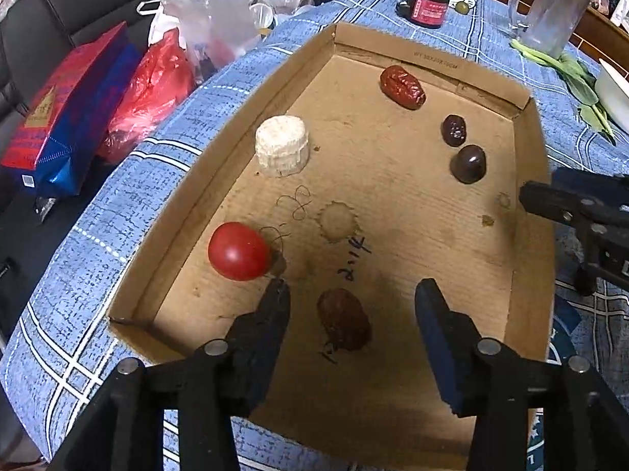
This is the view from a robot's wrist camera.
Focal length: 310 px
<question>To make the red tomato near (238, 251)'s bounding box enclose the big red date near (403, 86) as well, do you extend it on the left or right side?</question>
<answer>right</answer>
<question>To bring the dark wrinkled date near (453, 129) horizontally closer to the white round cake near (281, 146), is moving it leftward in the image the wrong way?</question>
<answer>no</answer>
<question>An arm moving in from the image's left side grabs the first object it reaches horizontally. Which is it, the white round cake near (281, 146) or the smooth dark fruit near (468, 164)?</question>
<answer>the white round cake</answer>
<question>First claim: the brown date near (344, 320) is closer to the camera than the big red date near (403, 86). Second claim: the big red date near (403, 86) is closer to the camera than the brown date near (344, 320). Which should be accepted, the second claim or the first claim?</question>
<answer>the first claim</answer>
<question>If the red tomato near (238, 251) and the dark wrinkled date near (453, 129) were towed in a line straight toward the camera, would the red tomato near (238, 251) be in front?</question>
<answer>yes</answer>
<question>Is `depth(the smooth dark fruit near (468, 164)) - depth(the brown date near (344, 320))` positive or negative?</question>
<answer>positive</answer>
